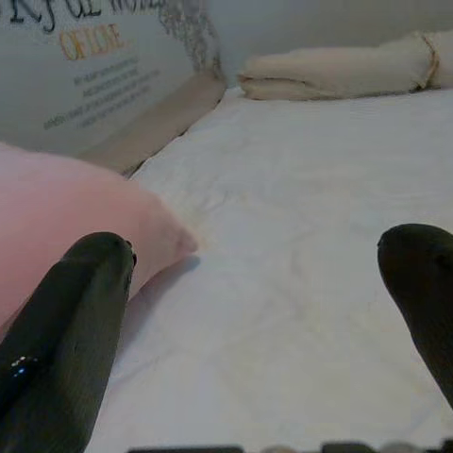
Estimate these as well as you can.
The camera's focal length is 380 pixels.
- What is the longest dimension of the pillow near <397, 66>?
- 50.1 cm.
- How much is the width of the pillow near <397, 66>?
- 12.9 cm.
